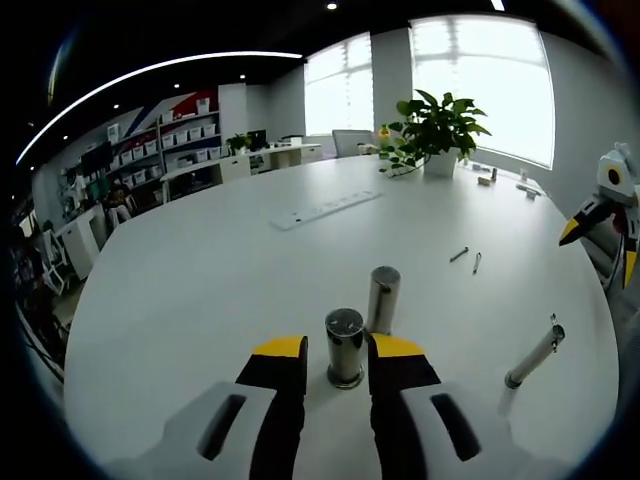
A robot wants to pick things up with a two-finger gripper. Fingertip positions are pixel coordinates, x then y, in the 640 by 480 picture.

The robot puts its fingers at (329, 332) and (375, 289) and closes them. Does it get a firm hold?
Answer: No

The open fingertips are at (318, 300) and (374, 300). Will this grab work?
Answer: No

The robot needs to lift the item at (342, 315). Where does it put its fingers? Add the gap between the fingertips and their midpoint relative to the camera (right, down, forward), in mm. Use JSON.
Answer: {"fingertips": [[309, 350], [379, 350]], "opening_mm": 43, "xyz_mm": [6, 65, 117]}

